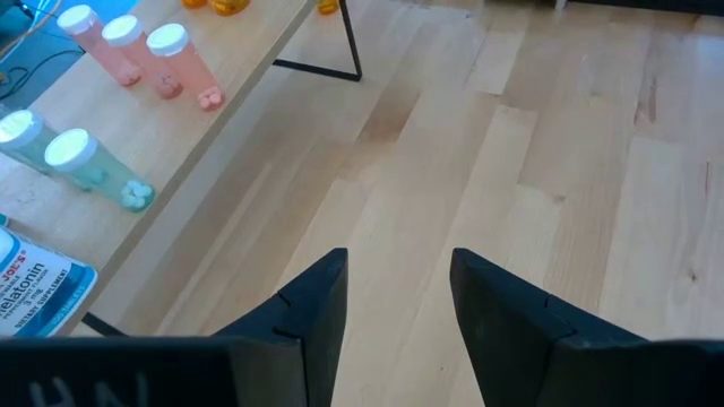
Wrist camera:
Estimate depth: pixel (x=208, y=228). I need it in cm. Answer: Approximately 41.7 cm.
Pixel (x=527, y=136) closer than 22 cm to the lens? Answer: Nope.
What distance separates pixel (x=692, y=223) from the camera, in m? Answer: Approximately 0.334 m.
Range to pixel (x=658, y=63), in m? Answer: Approximately 0.426 m.
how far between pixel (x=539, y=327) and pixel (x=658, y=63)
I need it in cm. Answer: Approximately 51.7 cm.
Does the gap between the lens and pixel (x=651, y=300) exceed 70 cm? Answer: Nope.
